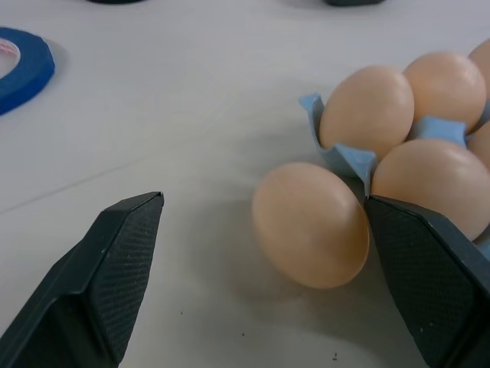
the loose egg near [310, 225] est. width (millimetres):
46
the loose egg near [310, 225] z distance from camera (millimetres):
94
